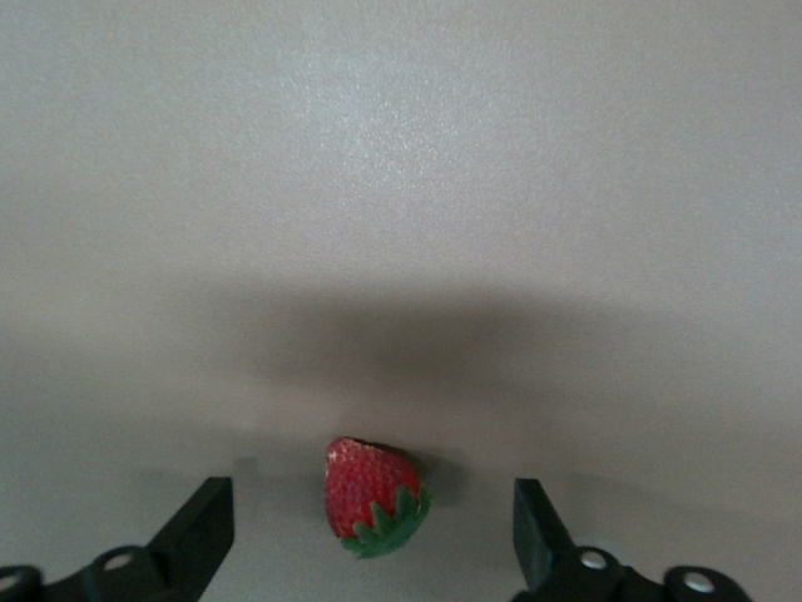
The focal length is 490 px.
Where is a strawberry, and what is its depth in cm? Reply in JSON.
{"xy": [377, 498], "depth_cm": 14.2}
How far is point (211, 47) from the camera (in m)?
0.141
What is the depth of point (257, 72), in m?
0.142
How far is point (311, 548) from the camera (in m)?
0.167
